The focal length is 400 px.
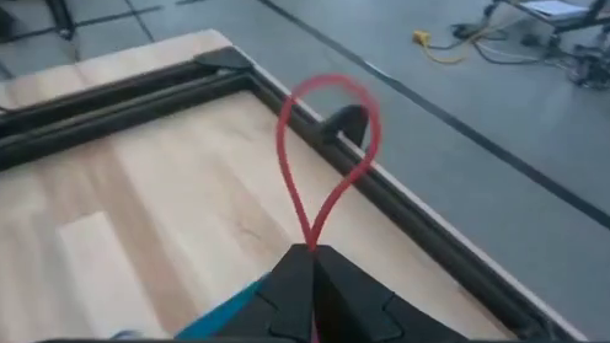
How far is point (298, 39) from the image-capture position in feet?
8.291

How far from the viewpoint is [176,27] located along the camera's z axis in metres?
2.527

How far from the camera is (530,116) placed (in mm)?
2134

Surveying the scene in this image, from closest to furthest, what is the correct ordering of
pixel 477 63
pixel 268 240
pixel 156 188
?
1. pixel 268 240
2. pixel 156 188
3. pixel 477 63

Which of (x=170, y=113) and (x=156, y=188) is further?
(x=170, y=113)

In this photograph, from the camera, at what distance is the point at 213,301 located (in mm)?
309

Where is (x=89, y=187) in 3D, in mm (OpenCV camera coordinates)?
(-216, 16, 380)

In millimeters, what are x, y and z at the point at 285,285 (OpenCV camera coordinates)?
(-4, 23, 77)

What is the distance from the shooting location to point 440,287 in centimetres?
34.3

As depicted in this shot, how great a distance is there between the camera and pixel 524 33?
281.2cm

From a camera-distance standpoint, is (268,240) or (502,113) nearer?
(268,240)

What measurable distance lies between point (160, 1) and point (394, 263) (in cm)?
293.7

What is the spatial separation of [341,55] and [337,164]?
6.927 feet

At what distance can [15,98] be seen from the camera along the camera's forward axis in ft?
1.522

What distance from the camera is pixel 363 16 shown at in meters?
2.851

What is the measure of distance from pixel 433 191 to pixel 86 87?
4.725 feet

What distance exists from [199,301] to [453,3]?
3351 mm

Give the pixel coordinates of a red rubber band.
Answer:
(327, 139)
